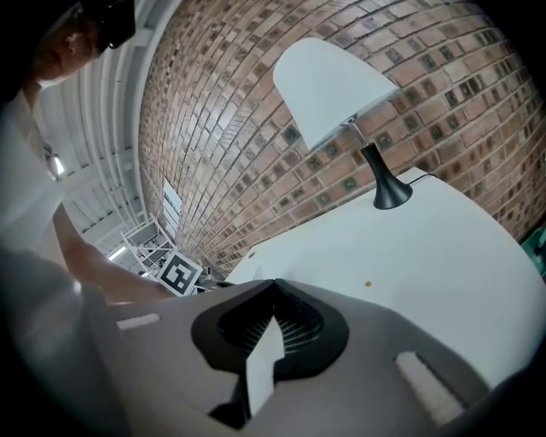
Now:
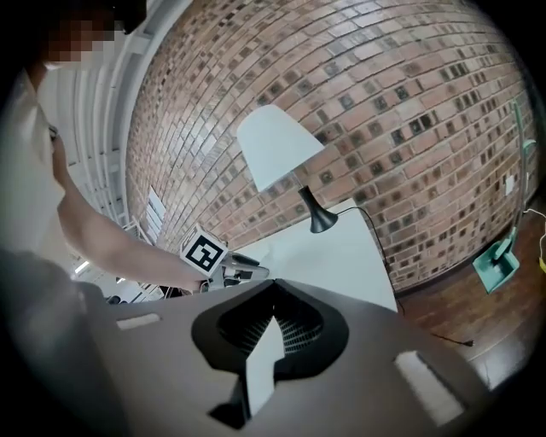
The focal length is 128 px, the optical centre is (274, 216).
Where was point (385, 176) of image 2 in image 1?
[445, 142]
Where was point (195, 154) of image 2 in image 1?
[212, 129]
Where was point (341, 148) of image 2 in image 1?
[398, 106]
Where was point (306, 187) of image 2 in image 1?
[372, 144]
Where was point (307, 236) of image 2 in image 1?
[371, 215]
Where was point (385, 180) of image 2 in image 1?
[445, 147]
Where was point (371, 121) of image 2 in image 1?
[423, 79]
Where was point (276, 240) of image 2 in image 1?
[321, 225]
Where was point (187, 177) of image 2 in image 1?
[203, 160]
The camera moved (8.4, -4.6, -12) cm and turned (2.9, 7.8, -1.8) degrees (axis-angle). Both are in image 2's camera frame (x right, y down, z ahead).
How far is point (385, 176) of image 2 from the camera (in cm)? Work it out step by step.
Same point in image 1: (445, 142)
Lens distortion: too large to triangulate
Estimated depth ≈ 34.5 cm
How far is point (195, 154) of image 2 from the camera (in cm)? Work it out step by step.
Same point in image 1: (212, 129)
Lens distortion: too large to triangulate
Estimated depth ≈ 57.5 cm
